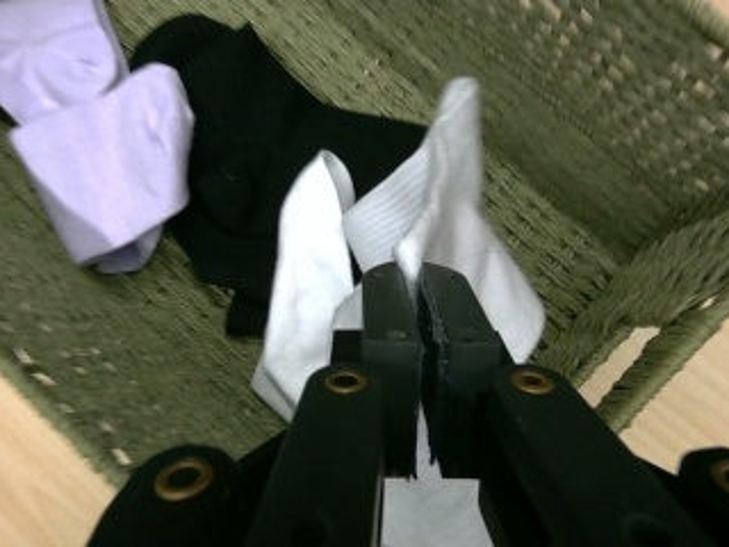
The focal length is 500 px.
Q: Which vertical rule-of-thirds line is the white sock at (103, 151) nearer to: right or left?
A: Left.
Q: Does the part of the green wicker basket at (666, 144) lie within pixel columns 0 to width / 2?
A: No.
